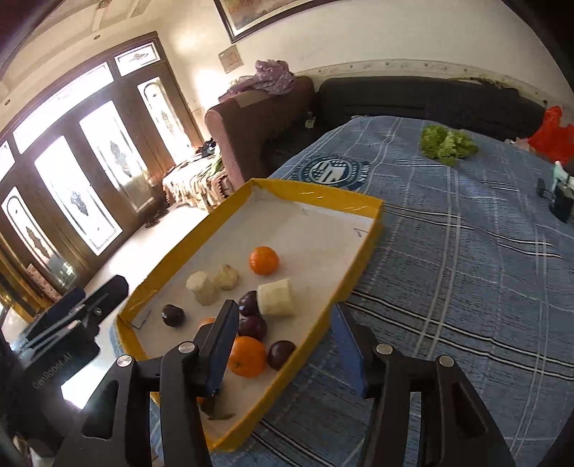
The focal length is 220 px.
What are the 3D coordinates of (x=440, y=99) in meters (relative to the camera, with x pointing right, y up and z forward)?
(0.934, 0.884, 0.833)

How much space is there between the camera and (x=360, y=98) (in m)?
1.188

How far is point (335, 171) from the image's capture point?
0.398 m

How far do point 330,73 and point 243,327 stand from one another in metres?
1.923

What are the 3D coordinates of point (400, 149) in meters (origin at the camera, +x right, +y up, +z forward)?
(0.251, 0.211, 0.391)

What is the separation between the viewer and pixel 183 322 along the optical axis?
242mm

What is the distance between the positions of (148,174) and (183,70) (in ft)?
5.112

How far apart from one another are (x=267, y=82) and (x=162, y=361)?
5.017ft

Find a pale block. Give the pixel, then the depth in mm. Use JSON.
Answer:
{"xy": [275, 298], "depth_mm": 203}

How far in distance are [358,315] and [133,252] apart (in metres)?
2.645

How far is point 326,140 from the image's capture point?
20.08 inches

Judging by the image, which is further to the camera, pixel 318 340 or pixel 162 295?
pixel 162 295

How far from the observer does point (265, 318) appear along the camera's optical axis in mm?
219

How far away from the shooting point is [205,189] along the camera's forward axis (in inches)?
68.67

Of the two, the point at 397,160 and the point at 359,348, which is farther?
the point at 397,160

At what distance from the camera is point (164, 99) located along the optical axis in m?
2.231

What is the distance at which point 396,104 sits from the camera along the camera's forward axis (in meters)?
1.055

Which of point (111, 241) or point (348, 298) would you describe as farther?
point (111, 241)
